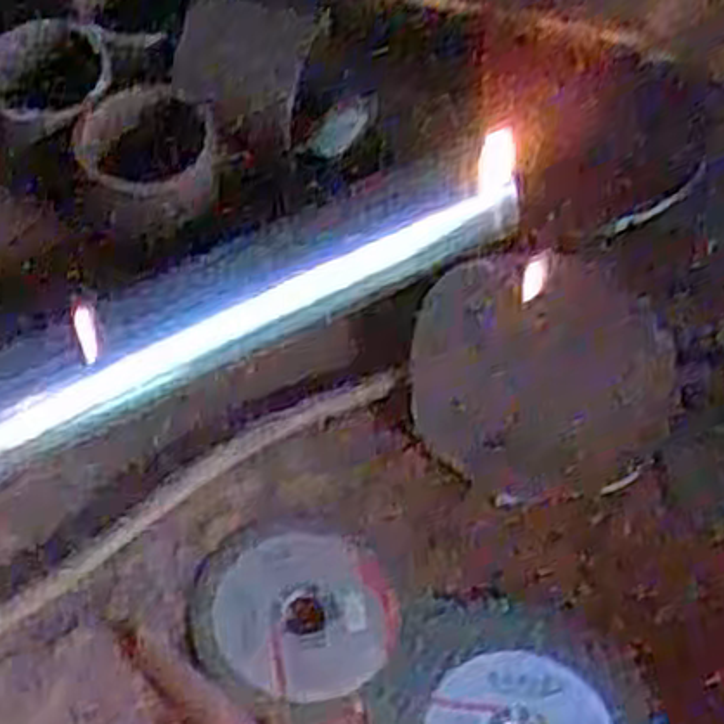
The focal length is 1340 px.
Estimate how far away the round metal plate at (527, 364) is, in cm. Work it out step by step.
Edges: (408, 378), (678, 378)
True size ≈ 10.9 cm
Size in the image = 678 − 408 = 270 px
Depth = focal length × true size ÷ size in the image = 1340 × 10.9 ÷ 270 = 54.1 cm
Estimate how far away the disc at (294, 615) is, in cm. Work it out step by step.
Edges: (188, 615), (398, 615)
True size ≈ 7.8 cm
Size in the image = 398 − 188 = 210 px
Depth = focal length × true size ÷ size in the image = 1340 × 7.8 ÷ 210 = 49.8 cm
